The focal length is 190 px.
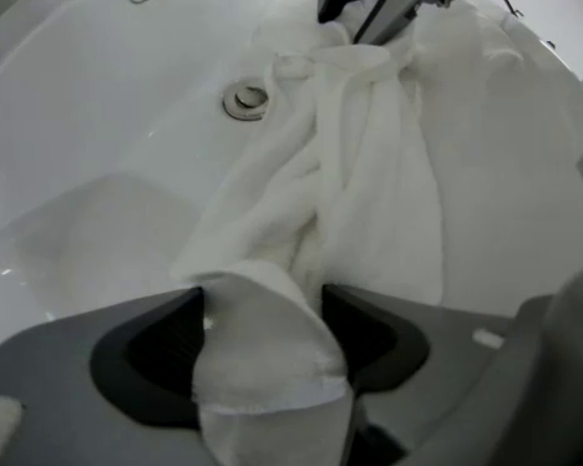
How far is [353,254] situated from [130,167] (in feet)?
0.621

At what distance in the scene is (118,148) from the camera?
0.113 m

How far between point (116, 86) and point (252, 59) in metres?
0.157

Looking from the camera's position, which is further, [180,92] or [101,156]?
[180,92]

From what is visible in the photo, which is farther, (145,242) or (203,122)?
(203,122)

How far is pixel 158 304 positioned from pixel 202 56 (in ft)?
0.767

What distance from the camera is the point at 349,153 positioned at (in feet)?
0.319

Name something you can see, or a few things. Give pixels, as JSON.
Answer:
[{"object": "towel", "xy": [386, 170]}]

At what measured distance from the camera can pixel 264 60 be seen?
0.158 meters

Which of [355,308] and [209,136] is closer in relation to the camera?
[355,308]

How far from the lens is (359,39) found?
0.120 metres

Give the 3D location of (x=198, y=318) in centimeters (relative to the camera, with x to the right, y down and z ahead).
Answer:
(-4.2, 4.1, 7.9)

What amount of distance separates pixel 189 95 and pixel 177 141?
2.38 inches

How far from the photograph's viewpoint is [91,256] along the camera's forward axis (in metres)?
0.104

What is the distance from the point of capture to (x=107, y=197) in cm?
11.3

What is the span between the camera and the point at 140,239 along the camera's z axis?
0.119m

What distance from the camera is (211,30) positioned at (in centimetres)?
11.7

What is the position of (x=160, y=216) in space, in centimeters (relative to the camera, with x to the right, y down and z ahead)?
(-10.4, -1.0, 12.6)
